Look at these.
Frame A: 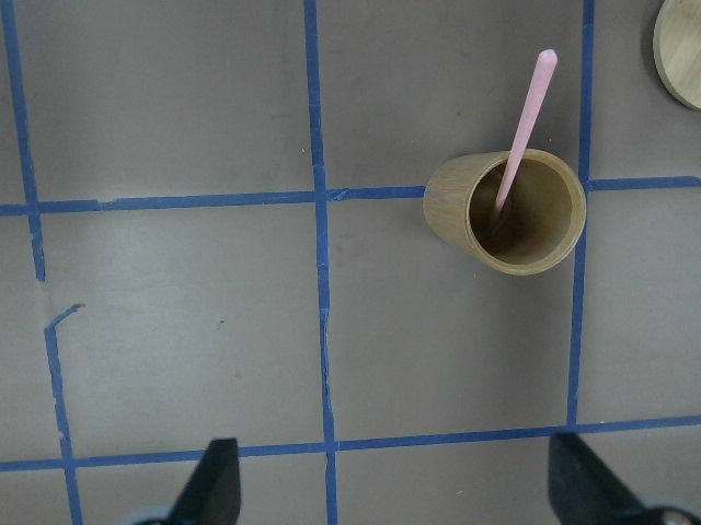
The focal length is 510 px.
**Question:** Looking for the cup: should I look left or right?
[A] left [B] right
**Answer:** [B] right

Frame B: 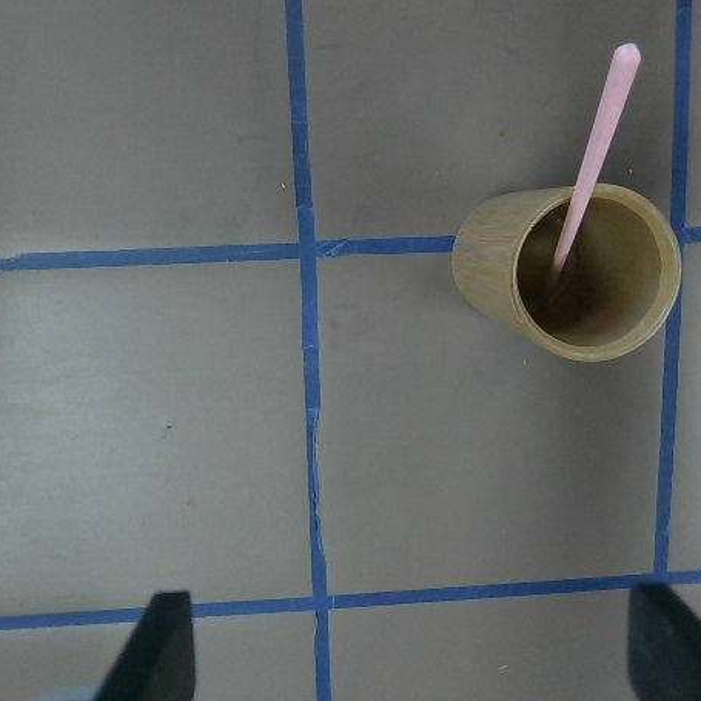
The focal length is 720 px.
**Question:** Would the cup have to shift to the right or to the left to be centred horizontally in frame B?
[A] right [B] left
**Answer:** [B] left

